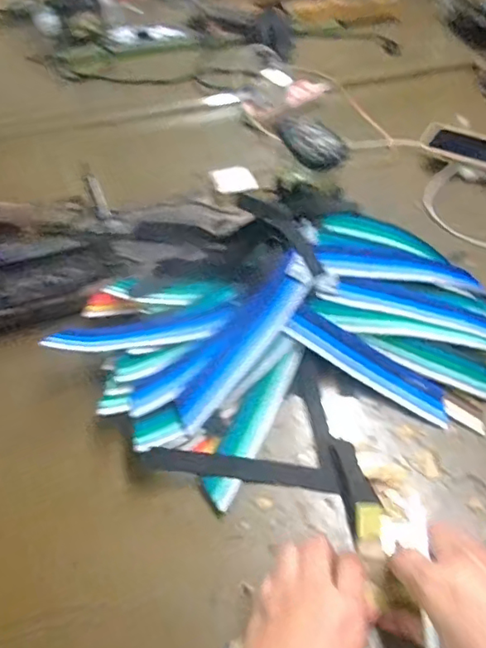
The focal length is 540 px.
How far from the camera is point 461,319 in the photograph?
1.694 ft

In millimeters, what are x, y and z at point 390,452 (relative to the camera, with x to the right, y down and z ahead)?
(126, 109, 458)

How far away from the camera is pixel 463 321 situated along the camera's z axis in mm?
515

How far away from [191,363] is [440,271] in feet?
0.893

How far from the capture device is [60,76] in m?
1.018

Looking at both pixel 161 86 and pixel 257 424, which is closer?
pixel 257 424

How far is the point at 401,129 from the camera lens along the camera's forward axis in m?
0.846

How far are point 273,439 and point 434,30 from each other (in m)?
1.032

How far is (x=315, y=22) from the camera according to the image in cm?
111.9

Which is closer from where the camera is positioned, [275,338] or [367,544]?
[367,544]

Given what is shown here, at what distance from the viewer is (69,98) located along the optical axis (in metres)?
1.014

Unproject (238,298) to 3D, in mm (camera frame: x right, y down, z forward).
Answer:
(-4, -25, 528)

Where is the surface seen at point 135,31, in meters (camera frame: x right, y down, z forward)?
(-0.219, -0.601, 1.116)

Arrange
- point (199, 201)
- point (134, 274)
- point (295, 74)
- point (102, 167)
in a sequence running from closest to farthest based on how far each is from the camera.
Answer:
point (134, 274) < point (199, 201) < point (295, 74) < point (102, 167)

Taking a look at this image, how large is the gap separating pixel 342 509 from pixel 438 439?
4.24 inches

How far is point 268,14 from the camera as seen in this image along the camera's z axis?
1078 mm

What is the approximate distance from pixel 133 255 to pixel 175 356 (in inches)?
6.15

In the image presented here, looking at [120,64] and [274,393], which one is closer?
[274,393]

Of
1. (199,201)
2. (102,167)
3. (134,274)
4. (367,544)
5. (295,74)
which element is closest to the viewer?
(367,544)

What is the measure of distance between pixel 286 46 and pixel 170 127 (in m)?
0.321

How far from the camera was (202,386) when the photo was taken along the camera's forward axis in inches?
19.36

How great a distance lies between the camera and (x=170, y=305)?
0.548 metres

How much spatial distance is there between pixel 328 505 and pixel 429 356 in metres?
0.172
